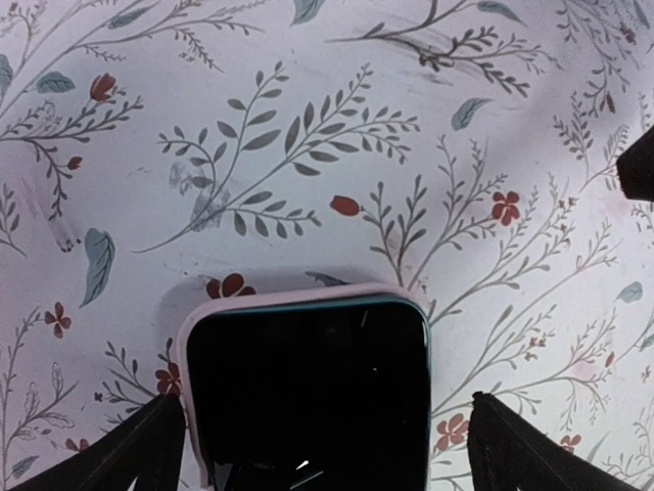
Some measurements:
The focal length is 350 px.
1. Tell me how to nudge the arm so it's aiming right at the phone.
left 0.5 centimeters; up 0.9 centimeters
